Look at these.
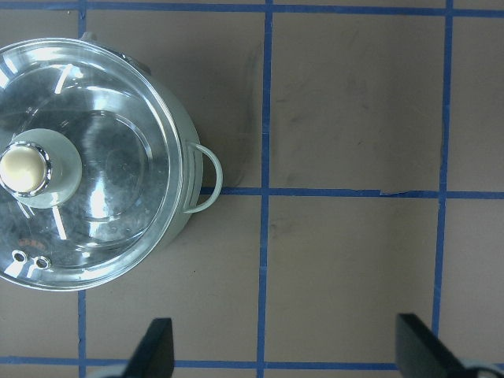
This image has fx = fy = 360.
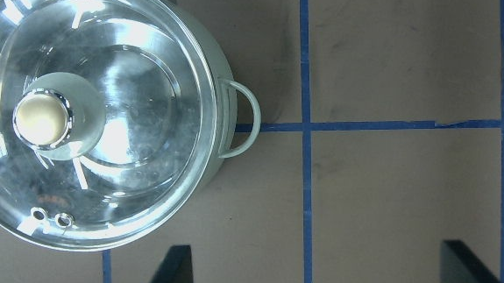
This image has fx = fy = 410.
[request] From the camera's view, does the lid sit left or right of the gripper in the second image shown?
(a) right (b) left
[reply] b
